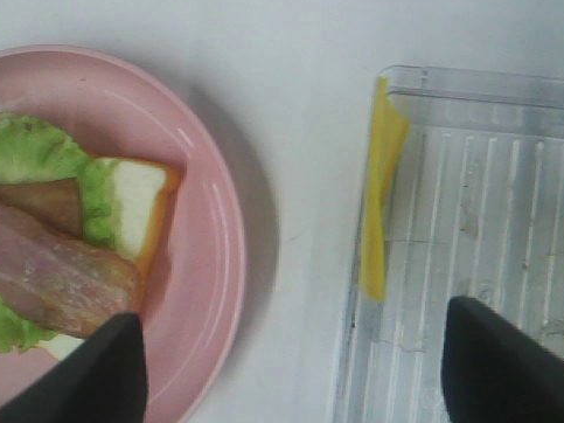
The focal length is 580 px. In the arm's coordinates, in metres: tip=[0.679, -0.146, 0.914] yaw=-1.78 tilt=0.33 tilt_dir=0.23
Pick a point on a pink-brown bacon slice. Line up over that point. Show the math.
Pink-brown bacon slice: at (61, 282)
Going straight down, the gripper lands at: (324, 234)
Offset right in the picture ≈ -0.122 m
Offset up in the picture ≈ -0.021 m
Picture right, in the arm's axes = (cos(yaw), sin(yaw)) = (cos(-1.78), sin(-1.78)) = (-0.208, -0.978)
Picture up, in the arm's axes = (-sin(yaw), cos(yaw)) = (0.978, -0.208)
Move = offset right × picture right + offset up × picture up = -0.122 × (-0.208, -0.978) + (-0.021) × (0.978, -0.208) = (0.005, 0.124) m
New position = tip + move = (0.679, -0.146) + (0.005, 0.124) = (0.684, -0.022) m
Length of the move = √(0.005² + 0.124²) = 0.124 m
Lined up already (within 0.02 m)? 0.124 ≥ 0.02, so no
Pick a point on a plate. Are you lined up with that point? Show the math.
Plate: at (112, 105)
Going straight down, the gripper lands at: (324, 234)
Offset right in the picture ≈ -0.111 m
Offset up in the picture ≈ 0.064 m
Picture right, in the arm's axes = (cos(yaw), sin(yaw)) = (cos(-1.78), sin(-1.78)) = (-0.208, -0.978)
Picture up, in the arm's axes = (-sin(yaw), cos(yaw)) = (0.978, -0.208)
Move = offset right × picture right + offset up × picture up = -0.111 × (-0.208, -0.978) + 0.064 × (0.978, -0.208) = (0.086, 0.095) m
New position = tip + move = (0.679, -0.146) + (0.086, 0.095) = (0.765, -0.051) m
Length of the move = √(0.086² + 0.095²) = 0.128 m
Lined up (within 0.02 m)? 0.128 ≥ 0.02, so no
